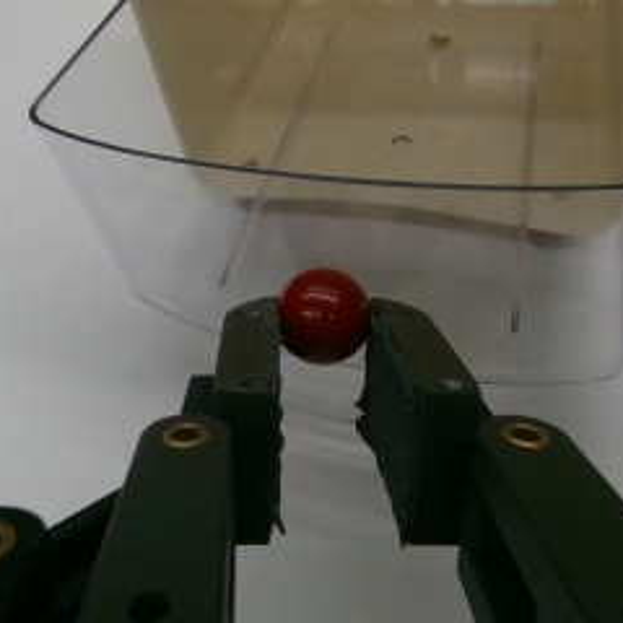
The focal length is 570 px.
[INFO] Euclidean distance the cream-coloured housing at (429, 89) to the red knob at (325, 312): 6.3 inches
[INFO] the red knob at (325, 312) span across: 0.6 inches
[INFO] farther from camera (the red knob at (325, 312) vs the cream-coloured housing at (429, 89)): the cream-coloured housing
